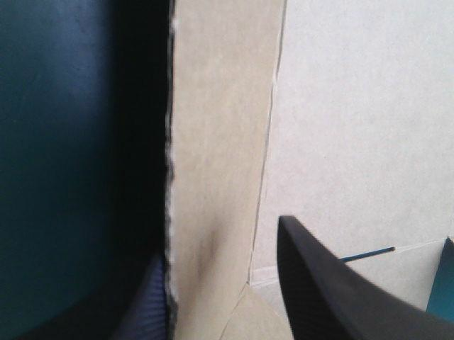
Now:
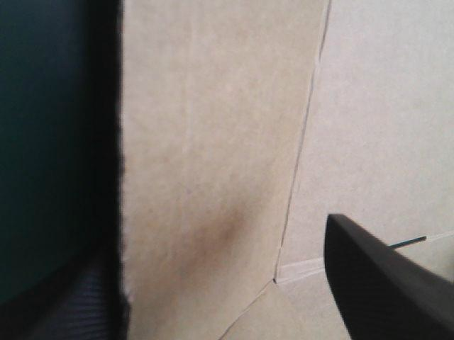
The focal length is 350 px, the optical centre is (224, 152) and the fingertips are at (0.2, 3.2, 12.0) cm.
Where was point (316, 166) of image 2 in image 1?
[280, 175]
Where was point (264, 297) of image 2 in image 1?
[244, 299]
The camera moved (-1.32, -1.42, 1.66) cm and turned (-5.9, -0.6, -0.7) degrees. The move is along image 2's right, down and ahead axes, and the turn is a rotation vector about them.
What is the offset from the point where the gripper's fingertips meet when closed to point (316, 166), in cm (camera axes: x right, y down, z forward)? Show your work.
Match in image 1: (280, 175)
Lens distortion: small
Without the rotation = (280, 175) rotated by (5.9, 0.6, 0.7) degrees = (284, 140)
Disparity in x = 284 − 316 = -32 px
Pixels from centre = 284 − 224 = 60 px
Depth = (focal length × move right − pixels from centre × move ahead) ÷ disparity = (350 × (-1.32) − 60 × 1.66) ÷ (-32) = (-462 − 99.6) ÷ (-32) = -561.6 ÷ (-32) = 17.6 cm
Right of the camera = (x − centre x) × depth ÷ focal length = (316 − 224) × 17.6 ÷ 350 = 4.6 cm
Down from the camera = (y − centre y) × depth ÷ focal length = (166 − 152) × 17.6 ÷ 350 = 0.7 cm
Offset = (right, down, depth) − fingertips = (4.6, 0.7, 17.6) − (0.2, 3.2, 12.0) = (4.4, -2.5, 5.6) cm
Between the fingers? no
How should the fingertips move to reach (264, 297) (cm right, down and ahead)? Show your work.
Match in image 1: (244, 299)
Lens distortion: small
Without the rotation = (244, 299) rotated by (5.9, 0.6, 0.7) degrees = (245, 259)
Disparity in y = 259 − 297 = -38 px
Pixels from centre = 259 − 152 = 107 px
Depth = (focal length × move down − pixels from centre × move ahead) ÷ disparity = (350 × (-1.42) − 107 × 1.66) ÷ (-38) = (-497 − 177.62) ÷ (-38) = -674.62 ÷ (-38) = 17.8 cm
Right of the camera = (x − centre x) × depth ÷ focal length = (264 − 224) × 17.8 ÷ 350 = 2.0 cm
Down from the camera = (y − centre y) × depth ÷ focal length = (297 − 152) × 17.8 ÷ 350 = 7.4 cm
Offset = (right, down, depth) − fingertips = (2.0, 7.4, 17.8) − (0.2, 3.2, 12.0) = (1.8, 4.2, 5.8) cm
Between the fingers? no
